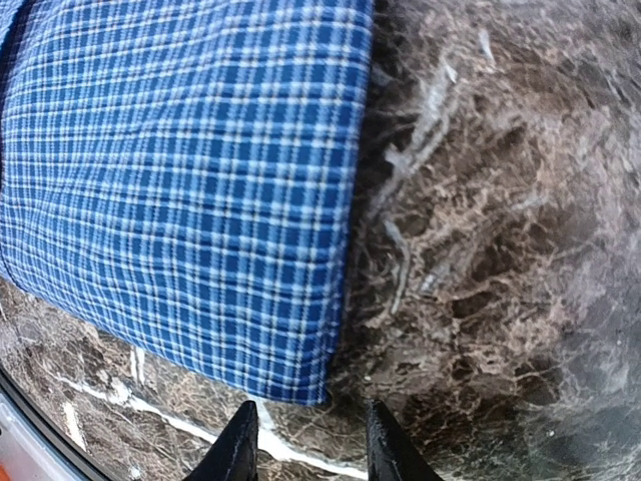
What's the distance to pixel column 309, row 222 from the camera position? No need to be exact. 0.08 meters
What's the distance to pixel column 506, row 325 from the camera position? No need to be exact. 0.08 meters
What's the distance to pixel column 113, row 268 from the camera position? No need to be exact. 0.09 meters
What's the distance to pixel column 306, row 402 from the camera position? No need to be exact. 0.09 meters
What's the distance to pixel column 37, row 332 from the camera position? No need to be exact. 0.17 meters
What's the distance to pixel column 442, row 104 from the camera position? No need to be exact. 0.08 meters
